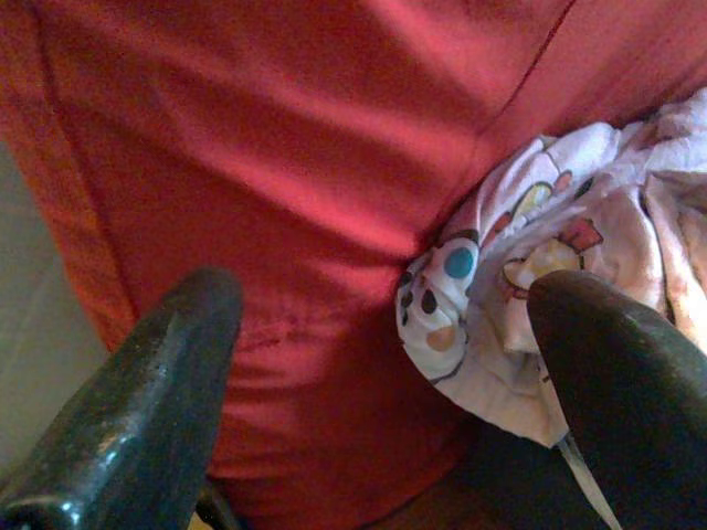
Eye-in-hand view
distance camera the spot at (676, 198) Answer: Approximately 36.3 centimeters.
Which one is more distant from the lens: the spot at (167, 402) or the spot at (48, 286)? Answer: The spot at (48, 286).
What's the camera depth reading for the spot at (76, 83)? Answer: Approximately 14.2 centimeters.
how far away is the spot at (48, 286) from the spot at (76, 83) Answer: Approximately 26.8 centimeters.
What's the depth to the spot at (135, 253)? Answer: Approximately 21.0 centimeters.
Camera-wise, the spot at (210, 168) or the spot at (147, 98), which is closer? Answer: The spot at (147, 98).
